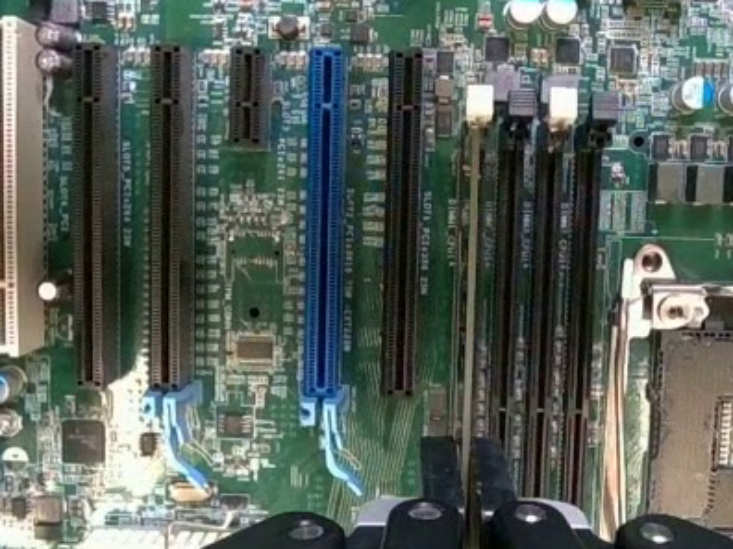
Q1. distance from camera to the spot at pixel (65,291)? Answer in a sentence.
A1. Along the camera's viewing axis, the spot at pixel (65,291) is 19.3 cm out.

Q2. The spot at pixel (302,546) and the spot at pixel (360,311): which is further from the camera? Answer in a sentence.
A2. Measured from the camera, the farther of the spot at pixel (302,546) and the spot at pixel (360,311) is the spot at pixel (360,311).

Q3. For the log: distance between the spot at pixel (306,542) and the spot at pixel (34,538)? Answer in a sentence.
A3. The spot at pixel (34,538) lies at a distance from the spot at pixel (306,542) of about 14.0 cm.

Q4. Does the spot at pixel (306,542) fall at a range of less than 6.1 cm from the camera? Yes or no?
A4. No.

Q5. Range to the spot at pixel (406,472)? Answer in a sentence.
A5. The range from the camera to the spot at pixel (406,472) is 20.1 cm.

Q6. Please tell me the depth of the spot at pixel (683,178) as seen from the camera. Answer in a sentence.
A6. Along the camera's viewing axis, the spot at pixel (683,178) is 18.6 cm out.

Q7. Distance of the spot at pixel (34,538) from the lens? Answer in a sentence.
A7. The camera sees the spot at pixel (34,538) at a depth of 20.7 cm.

